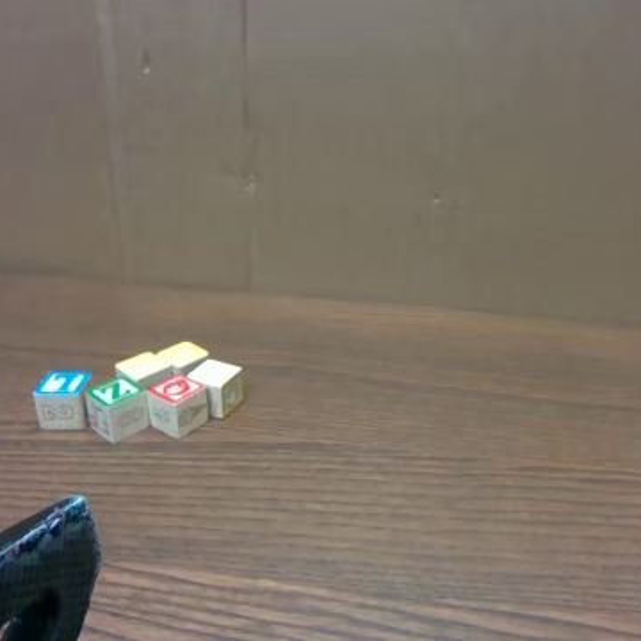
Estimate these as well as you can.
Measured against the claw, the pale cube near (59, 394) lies left.
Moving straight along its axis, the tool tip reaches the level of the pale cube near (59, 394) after 263mm.
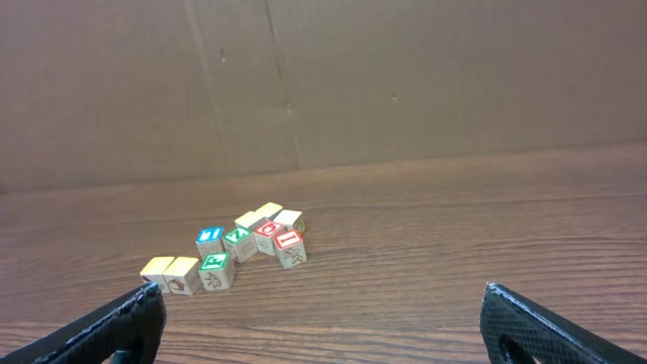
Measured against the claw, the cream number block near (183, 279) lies left.
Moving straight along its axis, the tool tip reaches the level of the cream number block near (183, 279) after 213mm.
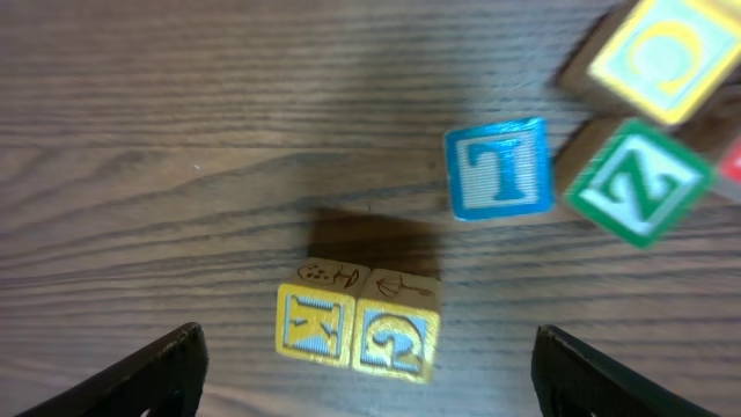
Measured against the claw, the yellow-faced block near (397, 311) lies right.
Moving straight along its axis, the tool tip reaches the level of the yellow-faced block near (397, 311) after 33mm.
